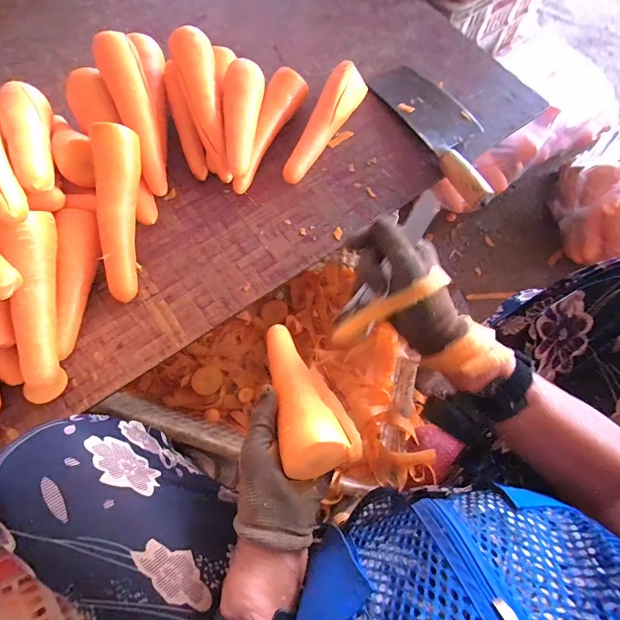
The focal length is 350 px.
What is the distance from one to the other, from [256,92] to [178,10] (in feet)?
1.006

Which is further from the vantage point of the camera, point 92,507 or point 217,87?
point 217,87

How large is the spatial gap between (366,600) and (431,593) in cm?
4.6

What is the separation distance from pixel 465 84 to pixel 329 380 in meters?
0.511

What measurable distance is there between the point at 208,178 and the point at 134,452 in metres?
0.358

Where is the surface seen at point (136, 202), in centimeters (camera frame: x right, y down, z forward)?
(-22.2, -13.8, 45.3)

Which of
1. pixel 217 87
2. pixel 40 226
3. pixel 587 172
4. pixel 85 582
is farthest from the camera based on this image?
pixel 587 172

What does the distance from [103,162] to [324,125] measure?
0.280m

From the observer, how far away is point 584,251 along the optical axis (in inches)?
29.18

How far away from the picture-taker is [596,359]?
1.216 feet

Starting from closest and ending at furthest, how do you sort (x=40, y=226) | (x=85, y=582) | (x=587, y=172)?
(x=85, y=582) < (x=40, y=226) < (x=587, y=172)

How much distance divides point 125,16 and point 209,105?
13.40 inches

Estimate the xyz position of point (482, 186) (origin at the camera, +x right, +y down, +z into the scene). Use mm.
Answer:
(216, -154, 442)

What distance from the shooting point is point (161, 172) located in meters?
0.463

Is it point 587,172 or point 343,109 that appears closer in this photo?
point 343,109

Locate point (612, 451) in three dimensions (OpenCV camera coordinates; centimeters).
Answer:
(25.2, 11.8, 29.4)

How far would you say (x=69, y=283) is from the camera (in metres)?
0.418

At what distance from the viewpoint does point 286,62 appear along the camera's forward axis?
574 mm

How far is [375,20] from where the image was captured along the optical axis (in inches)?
23.45

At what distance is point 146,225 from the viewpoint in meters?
0.467

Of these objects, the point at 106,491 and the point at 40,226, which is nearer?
the point at 106,491

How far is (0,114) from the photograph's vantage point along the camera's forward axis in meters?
0.423

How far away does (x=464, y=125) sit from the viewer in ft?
1.640
